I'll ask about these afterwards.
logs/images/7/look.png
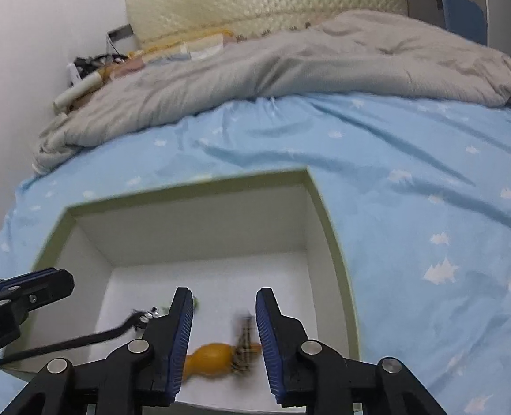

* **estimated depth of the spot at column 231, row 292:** 264 mm
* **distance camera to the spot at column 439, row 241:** 262 mm
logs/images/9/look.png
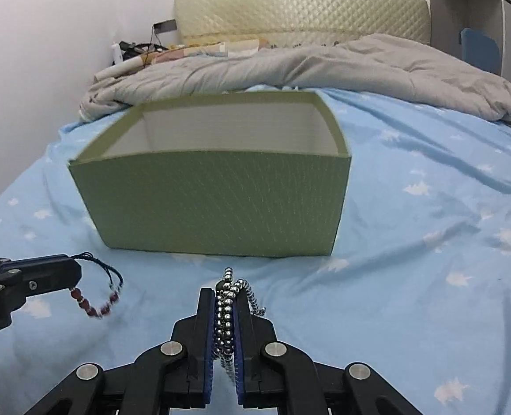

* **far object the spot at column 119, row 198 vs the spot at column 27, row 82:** the spot at column 27, row 82
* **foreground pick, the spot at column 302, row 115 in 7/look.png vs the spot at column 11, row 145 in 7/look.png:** the spot at column 302, row 115 in 7/look.png
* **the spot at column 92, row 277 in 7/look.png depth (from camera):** 256 mm
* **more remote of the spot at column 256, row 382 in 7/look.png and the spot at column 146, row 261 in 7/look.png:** the spot at column 146, row 261 in 7/look.png
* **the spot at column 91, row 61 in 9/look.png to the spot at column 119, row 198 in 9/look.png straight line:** 1618 mm
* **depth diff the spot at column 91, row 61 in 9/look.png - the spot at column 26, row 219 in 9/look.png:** 937 mm
